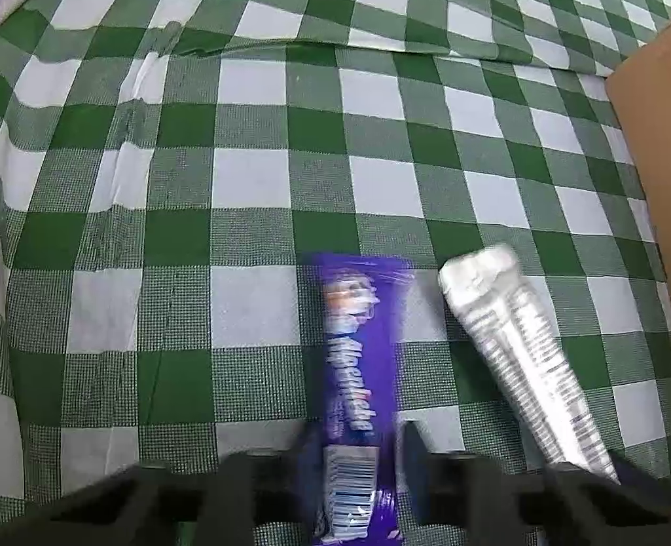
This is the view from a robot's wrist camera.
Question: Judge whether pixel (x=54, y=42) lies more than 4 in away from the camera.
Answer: Yes

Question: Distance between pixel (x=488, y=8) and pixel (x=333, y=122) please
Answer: Somewhere around 17.7 cm.

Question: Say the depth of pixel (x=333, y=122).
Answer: Close to 22.8 cm.

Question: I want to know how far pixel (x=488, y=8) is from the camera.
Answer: Pixel (x=488, y=8) sits about 30.1 cm away.

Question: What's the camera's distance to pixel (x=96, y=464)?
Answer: Close to 14.2 cm.

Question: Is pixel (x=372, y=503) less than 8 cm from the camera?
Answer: No

